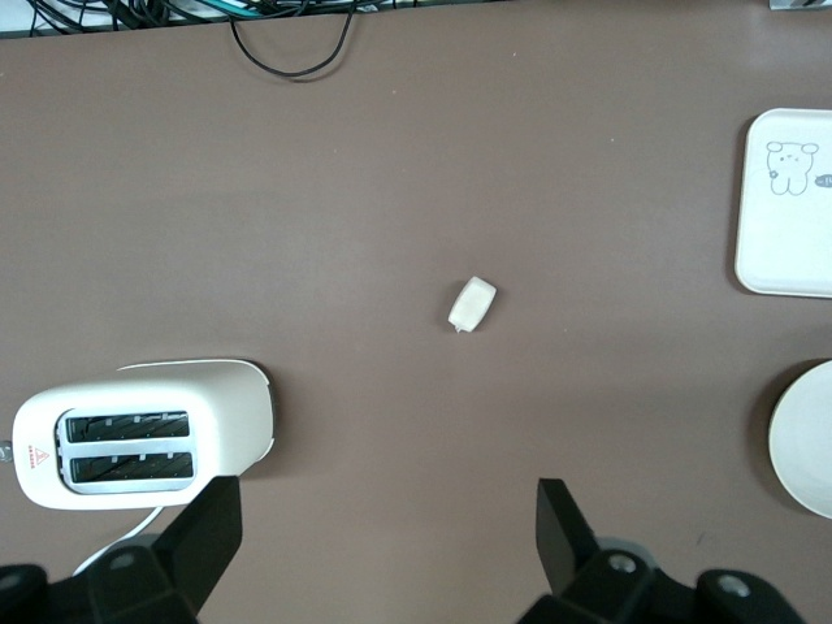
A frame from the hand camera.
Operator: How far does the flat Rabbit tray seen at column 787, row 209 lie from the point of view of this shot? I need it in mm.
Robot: 610 mm.
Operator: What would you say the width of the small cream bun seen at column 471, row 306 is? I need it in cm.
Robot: 3.9 cm.
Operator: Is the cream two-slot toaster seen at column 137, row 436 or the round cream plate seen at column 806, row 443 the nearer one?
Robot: The cream two-slot toaster.
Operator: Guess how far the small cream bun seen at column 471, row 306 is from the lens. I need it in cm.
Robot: 59.7 cm.
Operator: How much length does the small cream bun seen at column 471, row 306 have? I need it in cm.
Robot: 7.0 cm.
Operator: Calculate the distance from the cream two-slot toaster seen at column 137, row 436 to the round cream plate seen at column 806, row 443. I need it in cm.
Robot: 78.5 cm.
